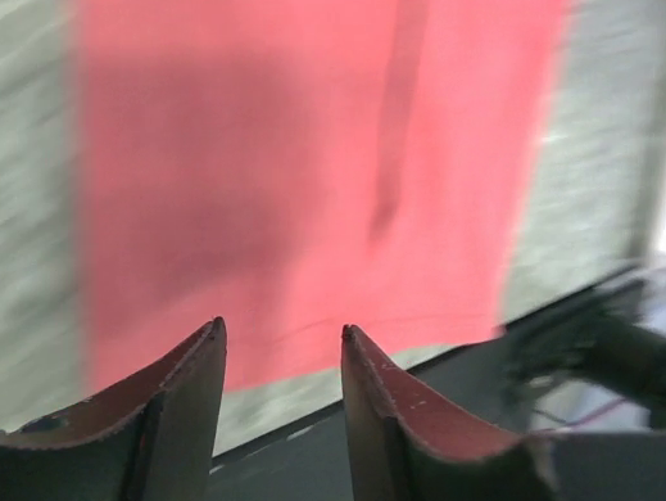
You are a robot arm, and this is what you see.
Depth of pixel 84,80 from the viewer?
Roughly 15.7 cm.

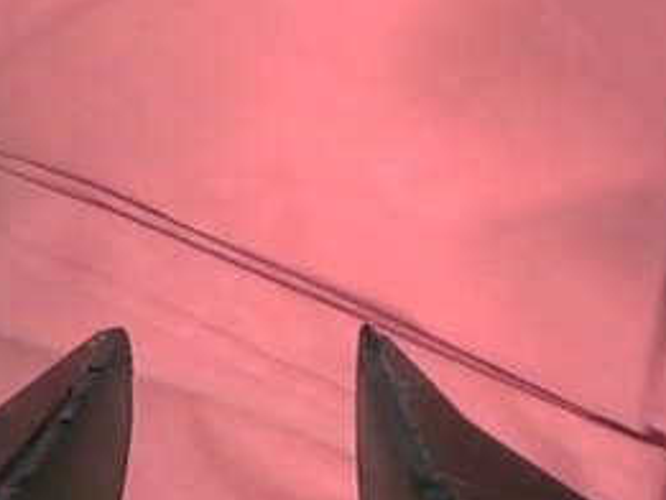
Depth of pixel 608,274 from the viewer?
Roughly 19.3 cm.

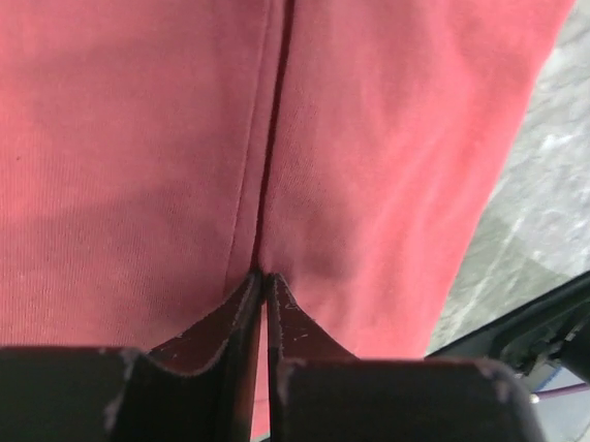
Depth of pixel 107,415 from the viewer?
Roughly 3.0 cm.

